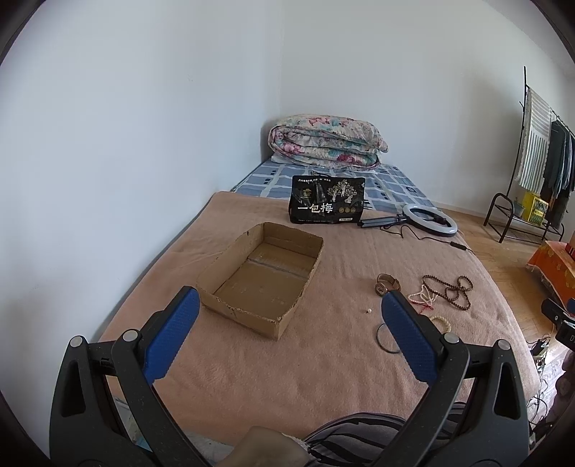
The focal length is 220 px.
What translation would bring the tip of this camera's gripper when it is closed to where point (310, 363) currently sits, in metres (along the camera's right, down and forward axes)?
(0.036, 0.182, 0.172)

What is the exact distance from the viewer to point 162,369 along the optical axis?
6.4 cm

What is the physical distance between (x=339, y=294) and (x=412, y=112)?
68.43 inches

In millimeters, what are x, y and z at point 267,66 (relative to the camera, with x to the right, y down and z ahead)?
(-127, -986, 1109)

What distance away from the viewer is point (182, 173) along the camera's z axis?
0.570 m

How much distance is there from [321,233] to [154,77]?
612 mm

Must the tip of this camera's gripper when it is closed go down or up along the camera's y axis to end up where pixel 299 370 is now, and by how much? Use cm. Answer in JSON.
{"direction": "down", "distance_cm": 18.9}

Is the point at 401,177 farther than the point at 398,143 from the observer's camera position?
No

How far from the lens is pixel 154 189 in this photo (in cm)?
46.2

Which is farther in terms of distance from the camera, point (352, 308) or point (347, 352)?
point (352, 308)

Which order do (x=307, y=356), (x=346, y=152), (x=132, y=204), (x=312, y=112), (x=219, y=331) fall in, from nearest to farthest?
(x=307, y=356) < (x=219, y=331) < (x=132, y=204) < (x=346, y=152) < (x=312, y=112)

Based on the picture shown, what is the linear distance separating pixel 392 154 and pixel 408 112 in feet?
1.313

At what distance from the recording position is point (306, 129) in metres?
1.220

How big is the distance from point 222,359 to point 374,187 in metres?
1.052

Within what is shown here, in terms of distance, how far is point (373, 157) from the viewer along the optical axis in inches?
50.21

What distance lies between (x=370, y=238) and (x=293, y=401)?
0.506m

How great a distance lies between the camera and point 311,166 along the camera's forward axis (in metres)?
1.320

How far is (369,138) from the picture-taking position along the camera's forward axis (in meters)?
1.181

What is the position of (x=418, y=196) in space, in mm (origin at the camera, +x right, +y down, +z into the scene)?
(722, -167, 1071)

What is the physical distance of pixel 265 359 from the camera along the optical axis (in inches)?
12.05

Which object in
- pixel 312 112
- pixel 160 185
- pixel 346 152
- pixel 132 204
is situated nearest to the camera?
pixel 132 204

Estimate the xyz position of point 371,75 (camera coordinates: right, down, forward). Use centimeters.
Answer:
(65.5, -119.1, 135.8)

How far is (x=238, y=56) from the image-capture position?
0.715 metres

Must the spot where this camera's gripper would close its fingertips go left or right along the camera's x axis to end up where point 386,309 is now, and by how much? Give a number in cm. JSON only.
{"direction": "right", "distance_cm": 4.9}

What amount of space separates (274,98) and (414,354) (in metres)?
1.658

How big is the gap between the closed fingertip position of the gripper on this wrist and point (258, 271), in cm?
35.9
